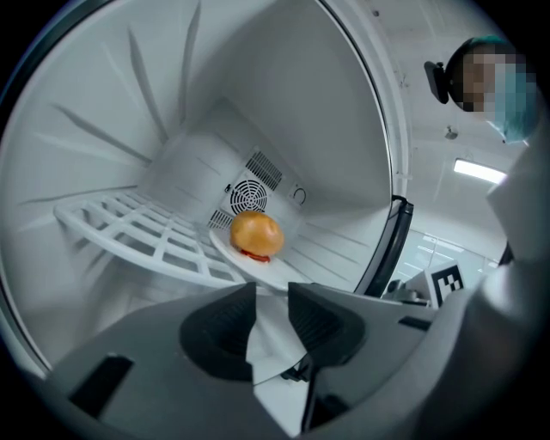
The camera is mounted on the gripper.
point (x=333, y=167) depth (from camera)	23.4 cm
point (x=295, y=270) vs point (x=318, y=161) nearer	Point (x=318, y=161)
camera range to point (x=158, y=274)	18.8 cm
